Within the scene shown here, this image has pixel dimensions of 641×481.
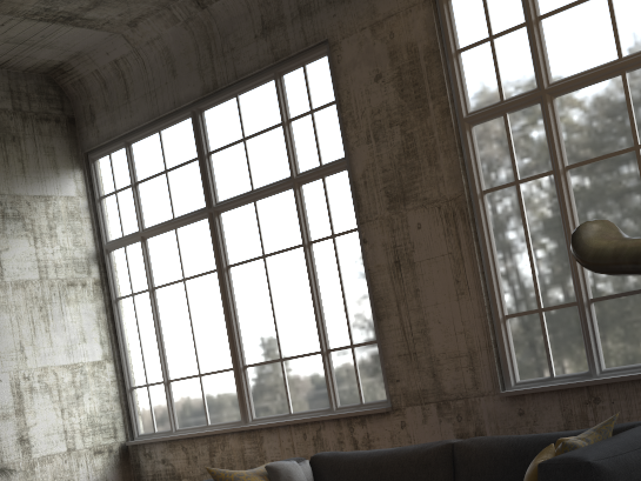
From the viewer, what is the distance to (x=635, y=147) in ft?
25.7

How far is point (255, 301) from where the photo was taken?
10.4 m

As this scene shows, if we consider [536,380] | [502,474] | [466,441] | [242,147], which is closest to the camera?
[502,474]

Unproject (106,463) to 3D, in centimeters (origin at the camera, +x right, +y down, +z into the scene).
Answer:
(-240, 250, 1142)

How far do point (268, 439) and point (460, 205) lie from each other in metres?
3.18

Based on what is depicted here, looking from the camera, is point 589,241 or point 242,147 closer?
point 589,241

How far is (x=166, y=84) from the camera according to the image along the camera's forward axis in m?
11.1

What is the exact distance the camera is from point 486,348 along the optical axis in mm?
8581

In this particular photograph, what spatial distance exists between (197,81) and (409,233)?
3093mm

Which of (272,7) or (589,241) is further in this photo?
(272,7)

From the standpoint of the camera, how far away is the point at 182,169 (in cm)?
1108

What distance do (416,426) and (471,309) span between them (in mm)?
1176

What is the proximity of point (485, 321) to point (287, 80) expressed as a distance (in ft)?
10.3

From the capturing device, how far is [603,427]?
5.01m

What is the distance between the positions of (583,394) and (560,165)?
1772mm

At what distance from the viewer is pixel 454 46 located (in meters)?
8.84

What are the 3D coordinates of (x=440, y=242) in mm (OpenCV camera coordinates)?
(1008, 25, 8873)

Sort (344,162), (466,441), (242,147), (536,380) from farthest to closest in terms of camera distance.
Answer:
(242,147) → (344,162) → (536,380) → (466,441)

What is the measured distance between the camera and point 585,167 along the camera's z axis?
8.10 metres

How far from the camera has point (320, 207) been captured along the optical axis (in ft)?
32.3

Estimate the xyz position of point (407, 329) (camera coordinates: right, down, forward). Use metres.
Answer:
(0.76, 0.78, 9.10)

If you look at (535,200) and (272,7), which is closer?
(535,200)

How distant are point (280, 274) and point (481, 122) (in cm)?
260
